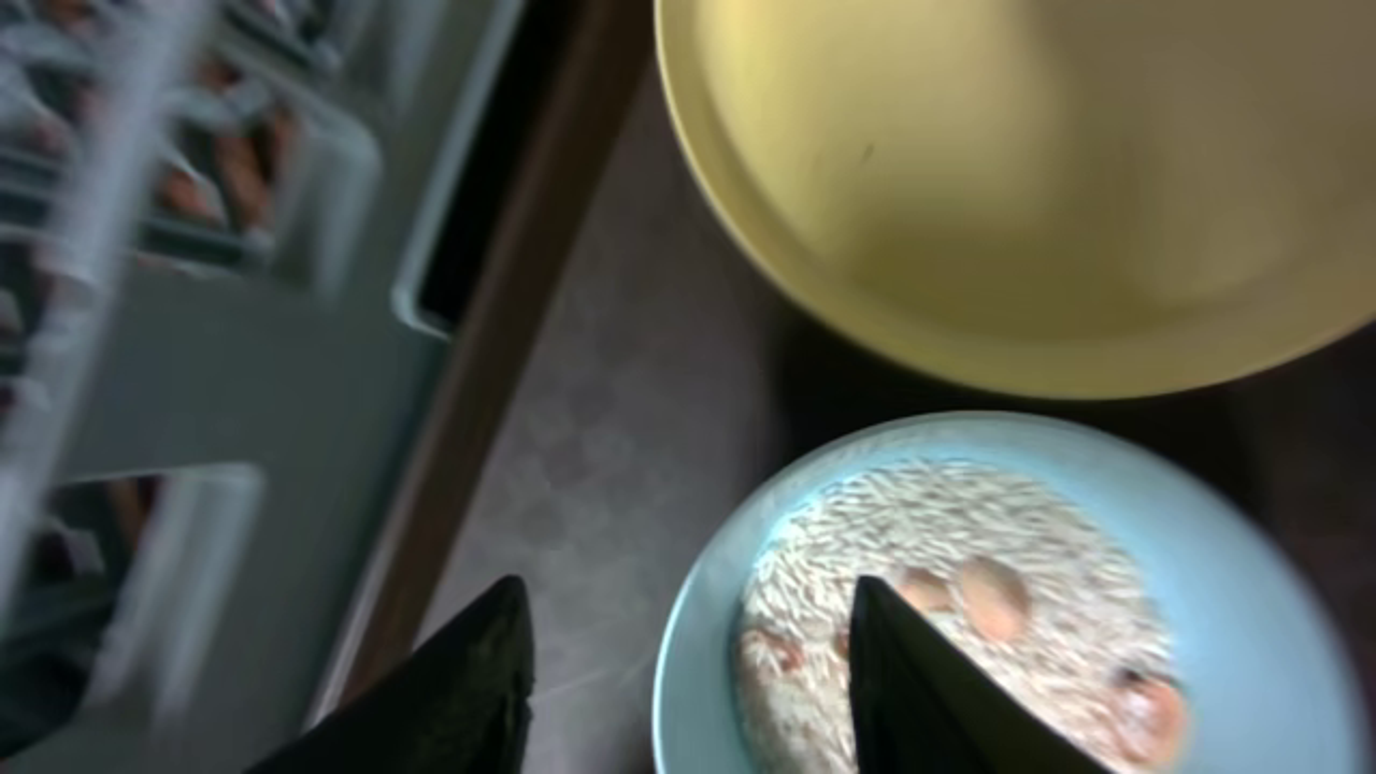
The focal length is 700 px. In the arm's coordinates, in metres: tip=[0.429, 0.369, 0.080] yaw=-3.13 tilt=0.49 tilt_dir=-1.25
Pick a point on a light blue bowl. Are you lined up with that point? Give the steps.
Light blue bowl: pixel (1278, 723)
Spot straight below the gripper: (730, 544)
Offset right in the image ≈ 0.110 m
Offset up in the image ≈ -0.030 m
Image right, in the arm's axes = (cos(yaw), sin(yaw)) = (cos(-3.13), sin(-3.13)) = (-1.000, -0.012)
Image up, in the arm's axes = (-sin(yaw), cos(yaw)) = (0.012, -1.000)
Move = offset right × image right + offset up × image up = 0.110 × (-1.000, -0.012) + (-0.030) × (0.012, -1.000) = (-0.110, 0.029) m
Target = tip + move = (0.429, 0.369) + (-0.110, 0.029) = (0.319, 0.398) m
Distance to move = √((-0.110)² + 0.029²) = 0.114 m
Lined up (within 0.02 m)? 0.114 ≥ 0.02, so no
